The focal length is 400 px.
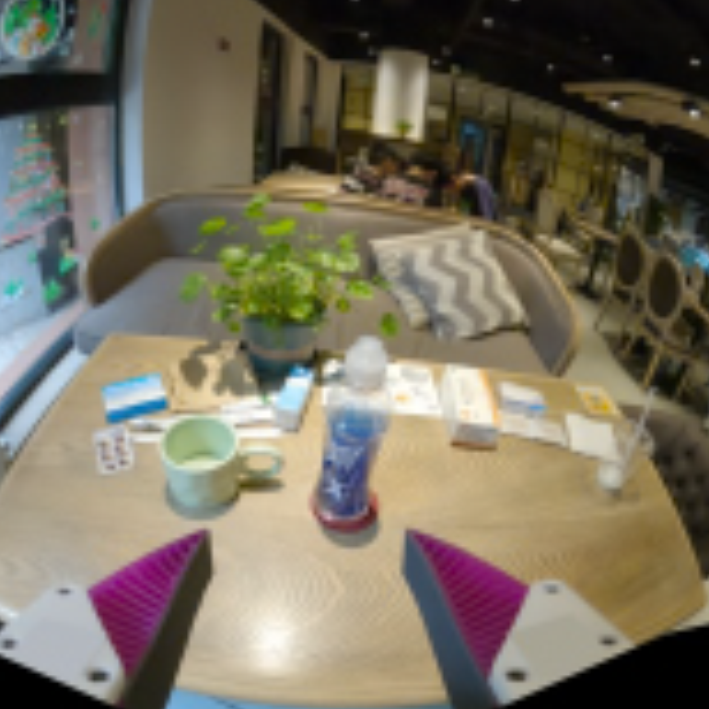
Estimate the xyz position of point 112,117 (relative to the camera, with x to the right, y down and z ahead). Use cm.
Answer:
(-105.0, -112.1, 133.8)

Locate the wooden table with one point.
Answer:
[485, 554]

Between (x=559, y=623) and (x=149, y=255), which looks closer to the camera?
(x=559, y=623)

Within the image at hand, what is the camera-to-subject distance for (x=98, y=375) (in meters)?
0.641

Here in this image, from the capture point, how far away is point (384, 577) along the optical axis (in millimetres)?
416

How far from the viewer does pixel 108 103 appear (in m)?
1.254

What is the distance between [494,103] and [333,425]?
21.557 feet

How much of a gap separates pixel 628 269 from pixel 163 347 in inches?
130.00

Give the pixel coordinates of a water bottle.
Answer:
(352,448)

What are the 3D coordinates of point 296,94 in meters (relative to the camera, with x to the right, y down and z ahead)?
(-0.609, -3.246, 4.181)

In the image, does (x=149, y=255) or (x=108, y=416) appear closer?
(x=108, y=416)

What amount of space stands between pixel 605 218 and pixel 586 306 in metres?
3.314

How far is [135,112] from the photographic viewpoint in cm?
138.8

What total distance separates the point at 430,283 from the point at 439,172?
125.6cm

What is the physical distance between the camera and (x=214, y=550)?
1.345ft

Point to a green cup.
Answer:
(204, 462)

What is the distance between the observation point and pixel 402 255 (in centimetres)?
149.1

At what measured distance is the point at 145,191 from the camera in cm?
163.0

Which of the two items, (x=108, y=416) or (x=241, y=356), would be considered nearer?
(x=108, y=416)

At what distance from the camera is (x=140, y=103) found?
1.368 meters
